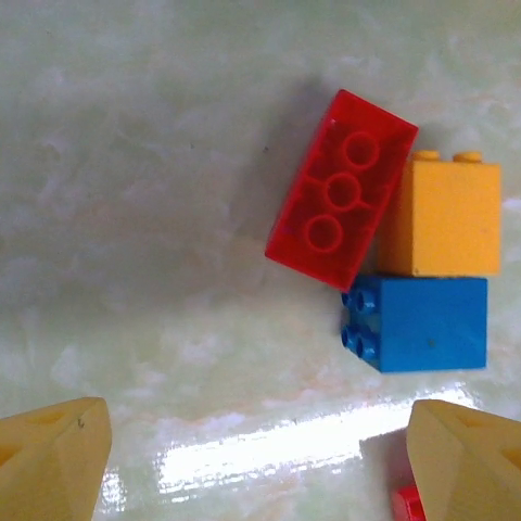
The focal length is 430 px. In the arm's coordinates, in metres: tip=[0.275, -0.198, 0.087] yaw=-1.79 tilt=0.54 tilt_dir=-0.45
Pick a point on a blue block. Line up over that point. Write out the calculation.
Blue block: at (409, 325)
Where the gripper would land: (235, 338)
Gap right in the image ≈ 0.056 m
Gap up in the image ≈ 0.009 m
Image right, in the arm's axes = (cos(yaw), sin(yaw)) = (cos(-1.79), sin(-1.79)) = (-0.217, -0.976)
Image up, in the arm's axes = (-sin(yaw), cos(yaw)) = (0.976, -0.217)
Move = gap right · image right + gap up · image up = 0.056 · (-0.217, -0.976) + 0.009 · (0.976, -0.217) = (-0.003, -0.057) m
Target = tip + move = (0.275, -0.198) + (-0.003, -0.057) = (0.272, -0.255) m
Distance to move = √((-0.003)² + (-0.057)²) = 0.057 m
Lined up before moving (within 0.02 m)? 0.057 ≥ 0.02, so no
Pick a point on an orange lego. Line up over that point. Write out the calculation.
Orange lego: at (441, 227)
Where the gripper would land: (235, 338)
Gap right in the image ≈ 0.067 m
Gap up in the image ≈ 0.041 m
Image right, in the arm's axes = (cos(yaw), sin(yaw)) = (cos(-1.79), sin(-1.79)) = (-0.217, -0.976)
Image up, in the arm's axes = (-sin(yaw), cos(yaw)) = (0.976, -0.217)
Move = gap right · image right + gap up · image up = 0.067 · (-0.217, -0.976) + 0.041 · (0.976, -0.217) = (0.025, -0.074) m
Target = tip + move = (0.275, -0.198) + (0.025, -0.074) = (0.300, -0.272) m
Distance to move = √(0.025² + (-0.074)²) = 0.078 m
Lined up before moving (within 0.02 m)? 0.078 ≥ 0.02, so no
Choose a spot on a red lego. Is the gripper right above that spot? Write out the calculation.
Red lego: at (348, 174)
Where the gripper would land: (235, 338)
Gap right in the image ≈ 0.038 m
Gap up in the image ≈ 0.061 m
Image right, in the arm's axes = (cos(yaw), sin(yaw)) = (cos(-1.79), sin(-1.79)) = (-0.217, -0.976)
Image up, in the arm's axes = (-sin(yaw), cos(yaw)) = (0.976, -0.217)
Move = gap right · image right + gap up · image up = 0.038 · (-0.217, -0.976) + 0.061 · (0.976, -0.217) = (0.051, -0.050) m
Target = tip + move = (0.275, -0.198) + (0.051, -0.050) = (0.326, -0.248) m
Distance to move = √(0.051² + (-0.050)²) = 0.071 m
Lined up (within 0.02 m)? 0.071 ≥ 0.02, so no
